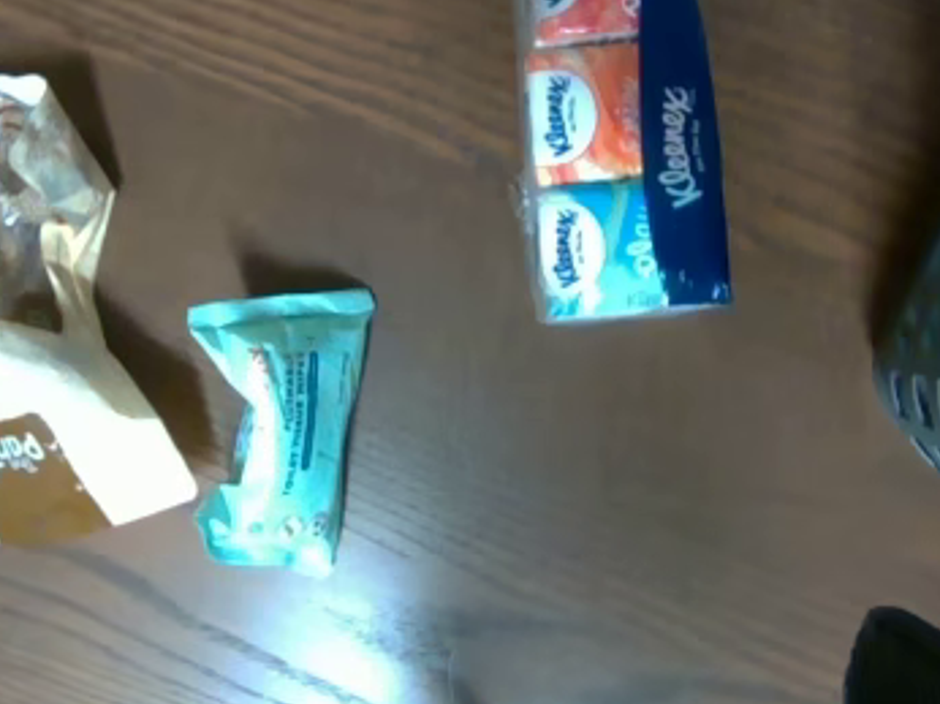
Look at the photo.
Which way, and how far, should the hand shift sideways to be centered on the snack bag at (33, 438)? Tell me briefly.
Roughly 13.9 cm left.
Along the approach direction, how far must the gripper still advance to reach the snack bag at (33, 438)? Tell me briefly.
25.3 cm ahead.
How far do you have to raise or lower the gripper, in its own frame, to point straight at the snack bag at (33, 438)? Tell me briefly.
The gripper should go 13.0 cm down.
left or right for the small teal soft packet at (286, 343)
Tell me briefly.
I'm going with left.
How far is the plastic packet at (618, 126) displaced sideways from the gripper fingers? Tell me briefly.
10.1 cm right, more or less.
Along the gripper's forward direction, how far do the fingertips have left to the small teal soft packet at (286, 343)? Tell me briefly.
26.1 cm more.
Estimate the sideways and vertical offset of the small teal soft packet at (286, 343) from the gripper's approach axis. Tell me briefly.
You'd move 2.9 cm left and 8.8 cm down.
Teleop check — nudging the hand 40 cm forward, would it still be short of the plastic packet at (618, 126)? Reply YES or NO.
NO.
